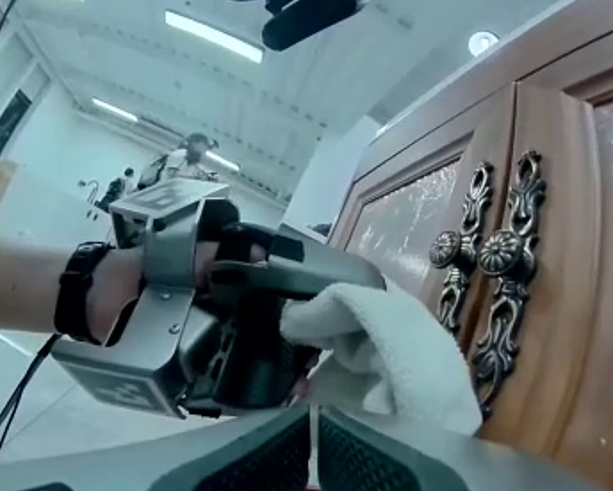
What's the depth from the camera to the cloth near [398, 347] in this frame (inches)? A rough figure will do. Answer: roughly 4 in
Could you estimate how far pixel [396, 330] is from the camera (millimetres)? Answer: roughly 115 mm
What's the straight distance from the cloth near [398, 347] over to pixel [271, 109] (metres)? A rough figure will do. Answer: roughly 4.28 m
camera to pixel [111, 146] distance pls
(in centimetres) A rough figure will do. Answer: roughly 563 cm
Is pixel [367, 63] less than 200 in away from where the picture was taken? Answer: yes
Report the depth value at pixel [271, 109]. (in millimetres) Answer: roughly 3805 mm
